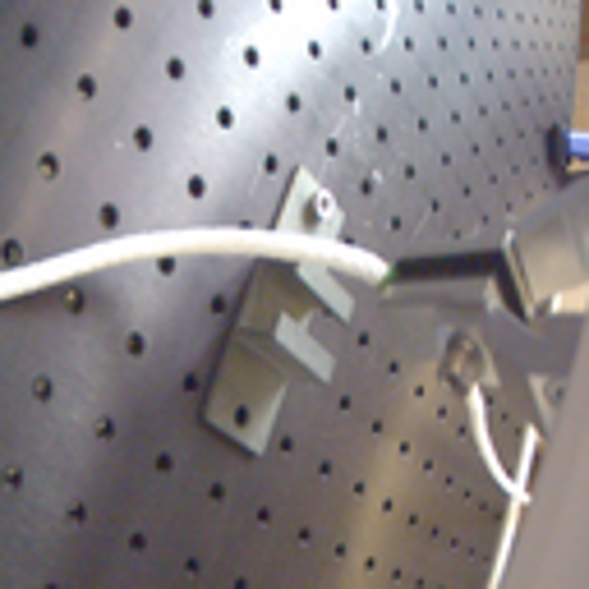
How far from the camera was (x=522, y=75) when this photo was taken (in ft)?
1.106

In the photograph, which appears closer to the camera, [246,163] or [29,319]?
[29,319]

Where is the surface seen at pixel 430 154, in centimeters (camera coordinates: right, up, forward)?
(7.4, 6.1, 26.2)

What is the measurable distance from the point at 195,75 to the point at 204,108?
1.0cm

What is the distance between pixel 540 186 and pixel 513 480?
0.577 feet

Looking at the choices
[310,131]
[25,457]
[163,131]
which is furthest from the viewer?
[310,131]

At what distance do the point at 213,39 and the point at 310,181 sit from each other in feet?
0.201

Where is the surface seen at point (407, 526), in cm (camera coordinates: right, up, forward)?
(6.1, -9.6, 25.5)

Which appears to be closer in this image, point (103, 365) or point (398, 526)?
point (103, 365)

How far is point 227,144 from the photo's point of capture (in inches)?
7.27

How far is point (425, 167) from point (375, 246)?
0.054 metres

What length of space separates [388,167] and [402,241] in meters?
0.030

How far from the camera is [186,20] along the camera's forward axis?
17.2 centimetres

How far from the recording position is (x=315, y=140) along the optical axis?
211mm

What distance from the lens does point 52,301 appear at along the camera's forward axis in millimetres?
145

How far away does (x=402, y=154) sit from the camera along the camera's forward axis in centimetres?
24.7

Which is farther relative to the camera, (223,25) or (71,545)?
(223,25)

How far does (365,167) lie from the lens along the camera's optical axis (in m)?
0.231

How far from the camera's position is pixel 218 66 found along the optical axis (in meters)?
0.181

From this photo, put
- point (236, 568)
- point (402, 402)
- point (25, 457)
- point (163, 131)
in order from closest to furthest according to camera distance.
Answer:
point (25, 457), point (163, 131), point (236, 568), point (402, 402)

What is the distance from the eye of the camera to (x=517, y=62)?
0.333 m

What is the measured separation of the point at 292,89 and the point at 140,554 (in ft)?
0.511

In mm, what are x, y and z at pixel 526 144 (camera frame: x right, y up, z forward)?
(176, 89, 338)
